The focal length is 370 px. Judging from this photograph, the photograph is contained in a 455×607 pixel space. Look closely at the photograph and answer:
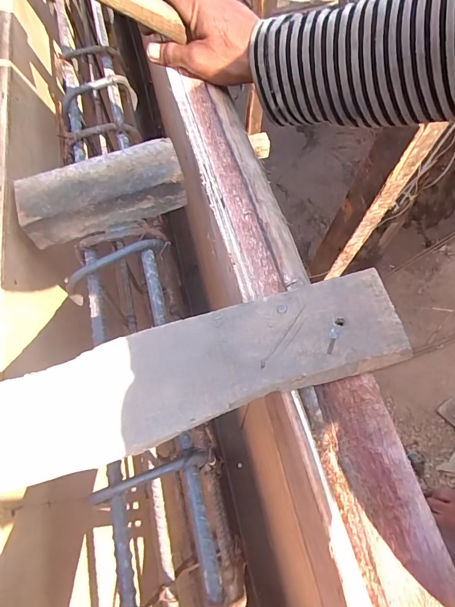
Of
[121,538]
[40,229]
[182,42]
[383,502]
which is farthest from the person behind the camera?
[182,42]

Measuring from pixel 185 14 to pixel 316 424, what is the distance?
1.255ft

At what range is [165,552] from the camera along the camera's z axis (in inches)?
15.25

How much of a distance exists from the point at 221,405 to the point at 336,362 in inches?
3.23

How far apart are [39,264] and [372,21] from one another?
363 mm

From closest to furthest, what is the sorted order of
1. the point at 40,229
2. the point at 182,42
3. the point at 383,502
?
the point at 383,502 → the point at 40,229 → the point at 182,42

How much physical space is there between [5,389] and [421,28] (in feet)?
1.338

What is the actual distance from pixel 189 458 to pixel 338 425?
0.108 m

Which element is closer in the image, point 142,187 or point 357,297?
point 357,297

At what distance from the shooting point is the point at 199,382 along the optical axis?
0.796ft

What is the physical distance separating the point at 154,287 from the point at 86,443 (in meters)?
0.145

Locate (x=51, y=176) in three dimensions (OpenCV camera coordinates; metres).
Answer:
(-0.162, -0.117, 0.344)

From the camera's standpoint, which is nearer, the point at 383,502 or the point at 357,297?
the point at 383,502

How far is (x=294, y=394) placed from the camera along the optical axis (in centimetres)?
25.5

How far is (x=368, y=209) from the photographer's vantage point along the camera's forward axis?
68.0cm

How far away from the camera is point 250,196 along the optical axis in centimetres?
32.2

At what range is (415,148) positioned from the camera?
55.9 centimetres

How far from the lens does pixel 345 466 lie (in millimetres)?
237

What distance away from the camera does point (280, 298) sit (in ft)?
0.875

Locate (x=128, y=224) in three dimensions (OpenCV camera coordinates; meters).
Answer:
(-0.093, -0.075, 0.354)

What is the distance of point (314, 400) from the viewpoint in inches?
10.07

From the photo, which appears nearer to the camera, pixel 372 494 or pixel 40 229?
pixel 372 494

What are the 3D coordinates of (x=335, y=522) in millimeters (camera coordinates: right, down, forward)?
(65, 131, 223)
